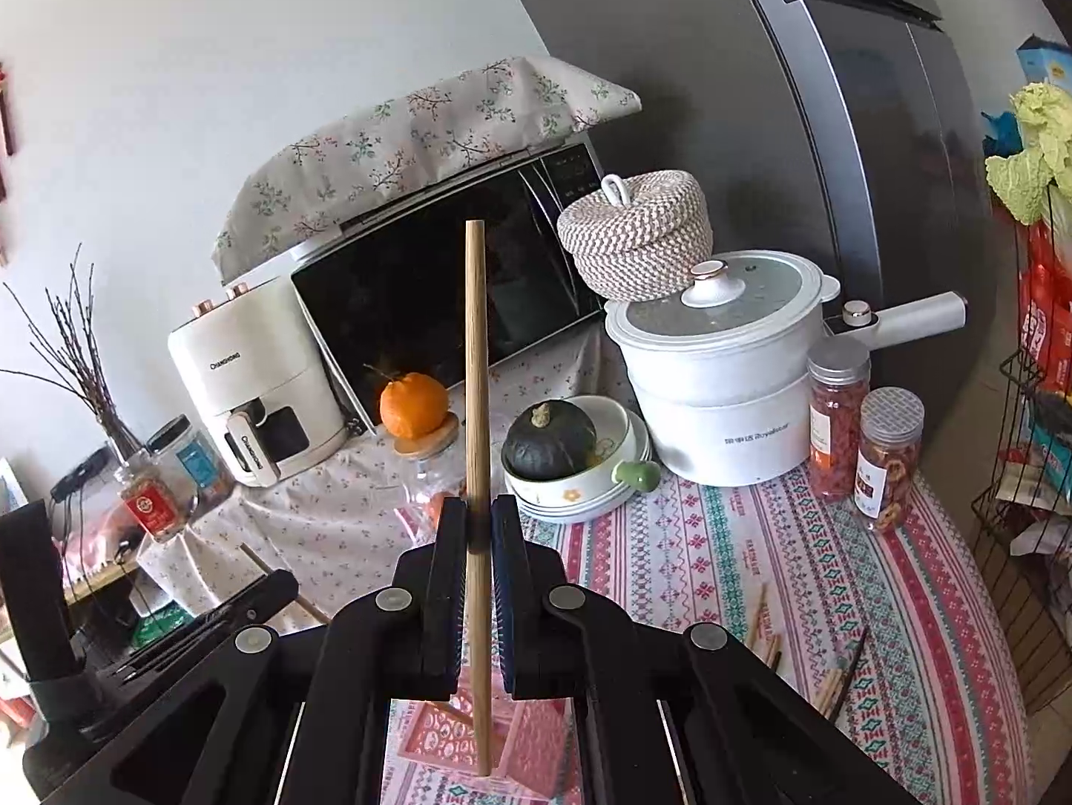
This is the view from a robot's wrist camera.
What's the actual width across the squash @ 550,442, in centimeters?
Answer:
9.7 cm.
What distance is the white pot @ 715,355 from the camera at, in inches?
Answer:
13.1 in.
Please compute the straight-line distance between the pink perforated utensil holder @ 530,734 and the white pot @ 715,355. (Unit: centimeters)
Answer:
30.7 cm.
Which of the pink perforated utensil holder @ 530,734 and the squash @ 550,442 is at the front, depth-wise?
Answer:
The pink perforated utensil holder.
